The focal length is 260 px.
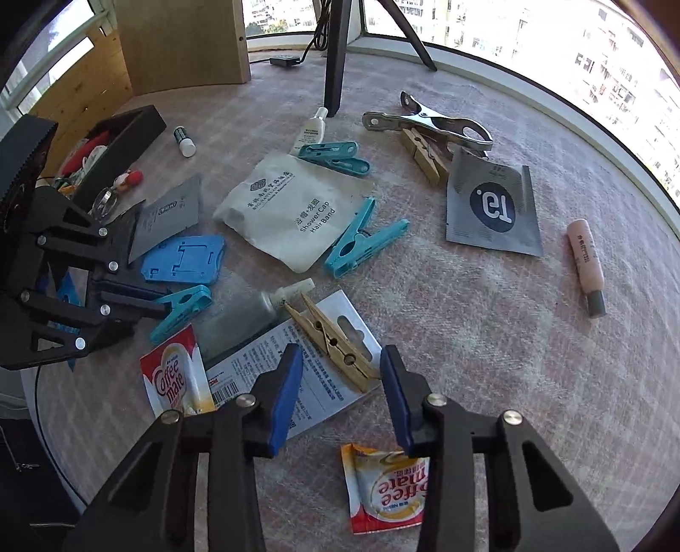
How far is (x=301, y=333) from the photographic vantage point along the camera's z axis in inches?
5.20

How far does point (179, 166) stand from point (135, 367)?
196mm

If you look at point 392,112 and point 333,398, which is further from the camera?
point 392,112

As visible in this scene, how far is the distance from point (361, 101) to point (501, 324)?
0.232 metres

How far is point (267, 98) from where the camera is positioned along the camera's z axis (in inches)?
9.43

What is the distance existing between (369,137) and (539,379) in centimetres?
21.3

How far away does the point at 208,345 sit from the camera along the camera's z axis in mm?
133

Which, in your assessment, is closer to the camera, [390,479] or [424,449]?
[424,449]

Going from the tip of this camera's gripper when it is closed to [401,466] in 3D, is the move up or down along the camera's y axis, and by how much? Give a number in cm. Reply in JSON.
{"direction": "down", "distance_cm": 5.2}

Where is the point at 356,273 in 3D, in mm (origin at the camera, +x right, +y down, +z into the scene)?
(9, -5, 148)

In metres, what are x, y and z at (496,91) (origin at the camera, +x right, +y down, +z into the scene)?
(0.191, -0.235, 0.213)

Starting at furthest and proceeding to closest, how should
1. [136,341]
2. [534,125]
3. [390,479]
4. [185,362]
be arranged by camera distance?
[534,125] > [136,341] > [185,362] > [390,479]

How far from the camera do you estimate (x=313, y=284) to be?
0.137 meters

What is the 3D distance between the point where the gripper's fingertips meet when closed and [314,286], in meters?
0.039

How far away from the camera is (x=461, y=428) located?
0.202 ft

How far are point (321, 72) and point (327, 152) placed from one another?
20.3 cm

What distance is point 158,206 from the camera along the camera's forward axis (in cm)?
18.3

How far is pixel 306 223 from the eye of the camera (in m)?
0.158

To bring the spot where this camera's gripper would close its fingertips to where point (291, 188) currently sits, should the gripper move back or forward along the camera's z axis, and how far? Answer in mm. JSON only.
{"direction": "forward", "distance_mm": 34}

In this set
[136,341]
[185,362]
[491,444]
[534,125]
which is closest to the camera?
[491,444]

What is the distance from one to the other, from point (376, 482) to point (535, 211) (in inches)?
7.83

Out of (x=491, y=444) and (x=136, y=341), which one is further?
(x=136, y=341)

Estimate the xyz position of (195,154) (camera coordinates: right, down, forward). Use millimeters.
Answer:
(-149, -132, 215)

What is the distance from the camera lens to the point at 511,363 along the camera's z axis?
0.118 metres

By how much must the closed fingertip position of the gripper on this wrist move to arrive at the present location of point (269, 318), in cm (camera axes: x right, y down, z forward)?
(-3.8, -1.8, 0.3)

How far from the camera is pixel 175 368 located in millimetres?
126

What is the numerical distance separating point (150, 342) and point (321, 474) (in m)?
0.143
